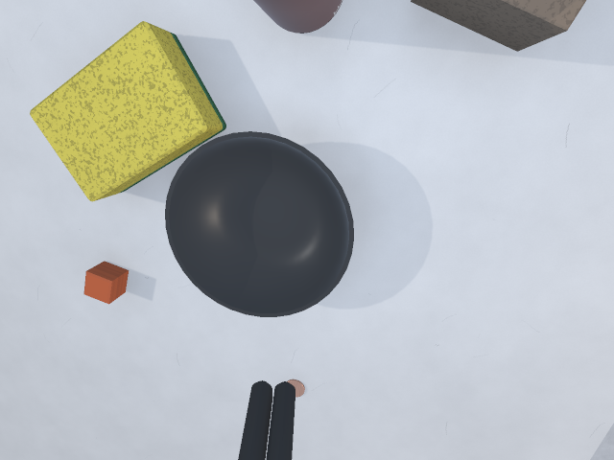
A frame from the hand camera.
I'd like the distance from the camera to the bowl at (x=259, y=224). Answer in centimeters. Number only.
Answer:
25.8
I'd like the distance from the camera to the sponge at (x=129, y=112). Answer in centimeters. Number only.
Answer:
21.4
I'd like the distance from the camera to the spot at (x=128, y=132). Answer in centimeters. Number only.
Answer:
21.8
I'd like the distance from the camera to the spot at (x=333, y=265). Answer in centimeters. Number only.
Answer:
23.3
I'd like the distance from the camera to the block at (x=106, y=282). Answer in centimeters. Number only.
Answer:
27.5
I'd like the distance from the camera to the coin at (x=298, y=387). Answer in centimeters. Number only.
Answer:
30.5
